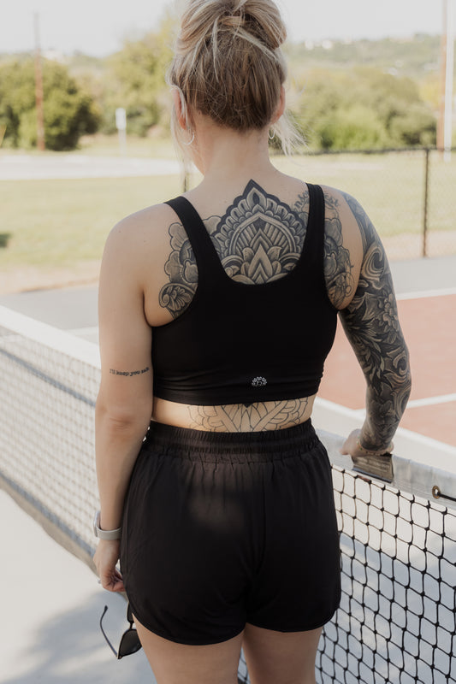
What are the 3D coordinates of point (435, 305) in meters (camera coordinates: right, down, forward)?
(2.97, -0.52, 10.91)

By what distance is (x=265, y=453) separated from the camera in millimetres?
1721

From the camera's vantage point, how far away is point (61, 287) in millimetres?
13641

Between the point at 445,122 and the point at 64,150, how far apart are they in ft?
118

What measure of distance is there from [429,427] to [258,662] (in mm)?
4701

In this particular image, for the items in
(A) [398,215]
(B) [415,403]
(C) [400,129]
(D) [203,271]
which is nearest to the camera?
(D) [203,271]

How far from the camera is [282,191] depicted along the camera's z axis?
5.57ft

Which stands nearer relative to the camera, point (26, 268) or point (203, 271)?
point (203, 271)

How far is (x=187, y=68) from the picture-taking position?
1.61 meters

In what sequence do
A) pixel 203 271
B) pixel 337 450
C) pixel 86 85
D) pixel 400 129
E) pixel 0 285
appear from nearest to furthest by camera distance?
pixel 203 271 < pixel 337 450 < pixel 0 285 < pixel 400 129 < pixel 86 85

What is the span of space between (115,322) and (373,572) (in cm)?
255

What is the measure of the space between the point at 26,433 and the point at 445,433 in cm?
329

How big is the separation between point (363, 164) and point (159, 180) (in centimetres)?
1163

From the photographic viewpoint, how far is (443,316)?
33.6 feet

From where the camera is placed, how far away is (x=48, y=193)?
29.4 metres

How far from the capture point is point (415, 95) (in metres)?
67.4

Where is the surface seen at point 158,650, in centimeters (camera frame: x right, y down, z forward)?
(-16, 71, 176)

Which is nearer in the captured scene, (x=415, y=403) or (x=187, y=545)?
(x=187, y=545)

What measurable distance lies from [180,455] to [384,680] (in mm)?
1739

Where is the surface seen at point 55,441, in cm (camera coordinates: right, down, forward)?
(-109, 63, 477)

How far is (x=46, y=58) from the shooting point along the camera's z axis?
230ft

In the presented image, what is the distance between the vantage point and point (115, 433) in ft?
5.76
